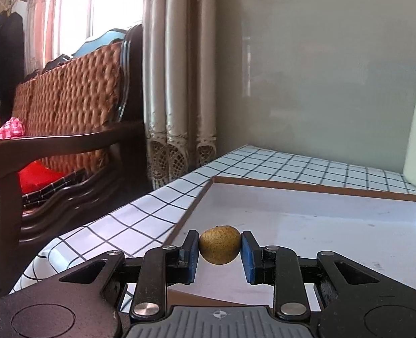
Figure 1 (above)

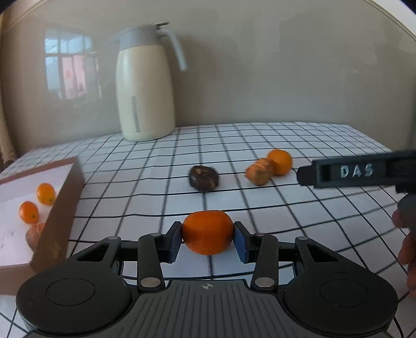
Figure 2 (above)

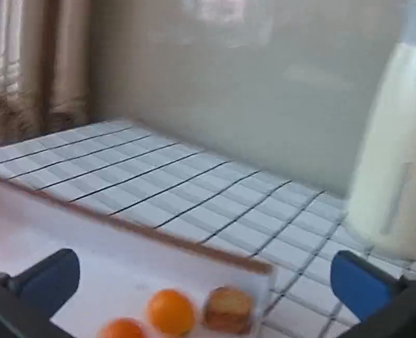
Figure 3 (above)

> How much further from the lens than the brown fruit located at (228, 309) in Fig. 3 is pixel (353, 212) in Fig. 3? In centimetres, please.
15.6
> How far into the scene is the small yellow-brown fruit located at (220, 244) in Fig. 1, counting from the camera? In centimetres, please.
12.3
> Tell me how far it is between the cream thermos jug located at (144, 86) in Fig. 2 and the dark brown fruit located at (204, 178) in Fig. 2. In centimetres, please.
26.3
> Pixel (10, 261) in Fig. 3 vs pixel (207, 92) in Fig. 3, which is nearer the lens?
pixel (10, 261) in Fig. 3
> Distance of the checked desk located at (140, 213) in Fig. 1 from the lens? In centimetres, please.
34.1
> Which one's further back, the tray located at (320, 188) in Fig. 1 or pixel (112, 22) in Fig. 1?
pixel (112, 22) in Fig. 1
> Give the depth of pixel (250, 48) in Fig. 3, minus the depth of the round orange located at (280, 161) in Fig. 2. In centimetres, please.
29.0
